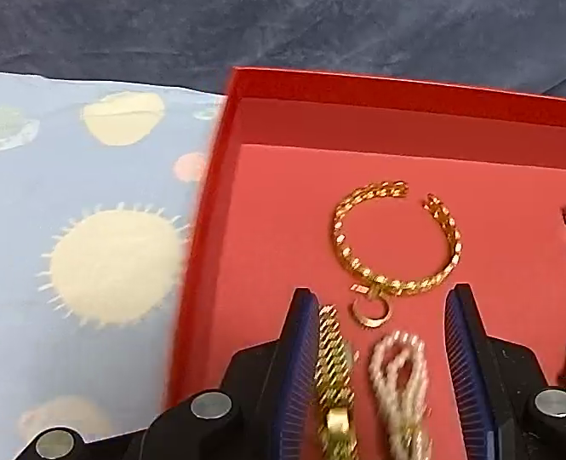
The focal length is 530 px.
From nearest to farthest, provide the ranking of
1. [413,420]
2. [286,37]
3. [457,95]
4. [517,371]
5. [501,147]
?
[517,371] → [413,420] → [457,95] → [501,147] → [286,37]

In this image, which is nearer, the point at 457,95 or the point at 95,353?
the point at 95,353

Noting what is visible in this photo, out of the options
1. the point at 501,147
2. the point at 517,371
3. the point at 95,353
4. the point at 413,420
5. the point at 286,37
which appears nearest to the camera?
the point at 517,371

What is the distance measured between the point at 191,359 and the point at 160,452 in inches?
4.18

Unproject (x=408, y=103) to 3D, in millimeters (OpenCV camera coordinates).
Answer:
(58, -59, 237)

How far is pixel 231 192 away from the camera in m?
0.249

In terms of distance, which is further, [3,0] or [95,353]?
[3,0]

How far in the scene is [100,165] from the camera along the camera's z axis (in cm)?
25.8

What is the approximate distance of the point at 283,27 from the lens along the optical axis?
66.2cm

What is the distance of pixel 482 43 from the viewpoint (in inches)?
24.30

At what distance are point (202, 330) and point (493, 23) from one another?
1.915ft

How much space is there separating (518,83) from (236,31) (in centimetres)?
39.3

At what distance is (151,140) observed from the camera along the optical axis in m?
0.269

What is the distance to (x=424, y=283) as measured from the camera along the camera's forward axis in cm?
21.5

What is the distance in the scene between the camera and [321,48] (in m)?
0.671

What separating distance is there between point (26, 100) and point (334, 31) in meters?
0.469

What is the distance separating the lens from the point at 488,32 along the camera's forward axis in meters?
0.607

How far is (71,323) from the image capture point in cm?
21.0

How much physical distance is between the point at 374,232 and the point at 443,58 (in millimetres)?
491

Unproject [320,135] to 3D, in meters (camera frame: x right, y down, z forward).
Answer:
(0.018, -0.047, 0.257)

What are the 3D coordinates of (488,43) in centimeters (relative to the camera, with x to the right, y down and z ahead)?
(26.3, -24.2, 61.5)

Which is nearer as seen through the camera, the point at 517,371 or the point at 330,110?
the point at 517,371

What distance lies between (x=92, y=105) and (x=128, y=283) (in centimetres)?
11.5
